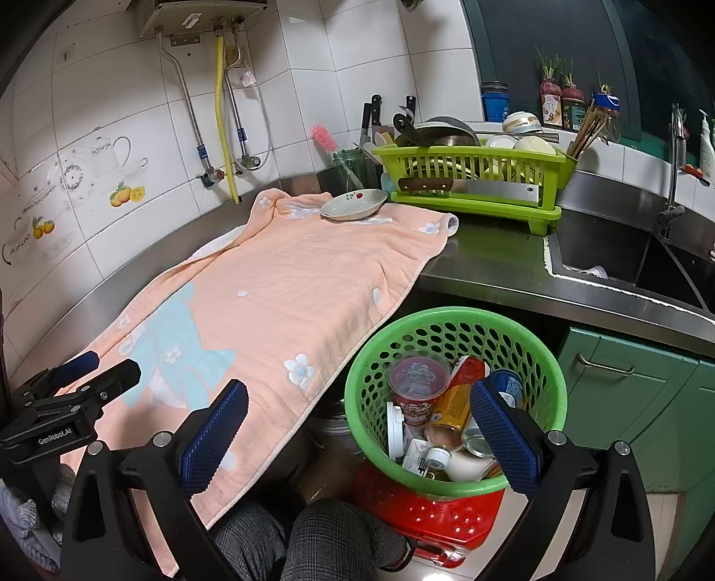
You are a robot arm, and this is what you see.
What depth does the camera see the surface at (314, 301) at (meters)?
0.406
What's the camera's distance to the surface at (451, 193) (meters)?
0.516
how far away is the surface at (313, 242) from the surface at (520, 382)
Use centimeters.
48.0
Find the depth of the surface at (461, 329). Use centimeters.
39.3
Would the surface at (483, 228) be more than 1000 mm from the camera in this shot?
nope
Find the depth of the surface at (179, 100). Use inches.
18.3
